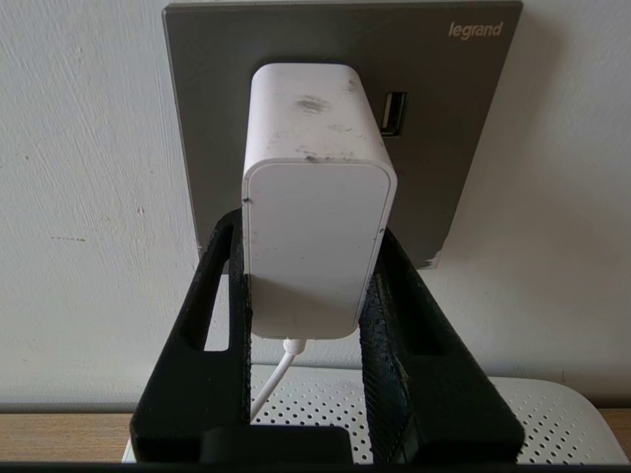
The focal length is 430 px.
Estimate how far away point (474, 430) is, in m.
0.07
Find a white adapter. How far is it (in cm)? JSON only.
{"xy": [318, 230], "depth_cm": 9.3}
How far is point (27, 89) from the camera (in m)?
0.13
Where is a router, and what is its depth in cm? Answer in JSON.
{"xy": [551, 420], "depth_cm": 19.5}
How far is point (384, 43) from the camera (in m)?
0.11
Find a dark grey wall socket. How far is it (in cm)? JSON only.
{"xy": [432, 165], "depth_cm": 13.8}
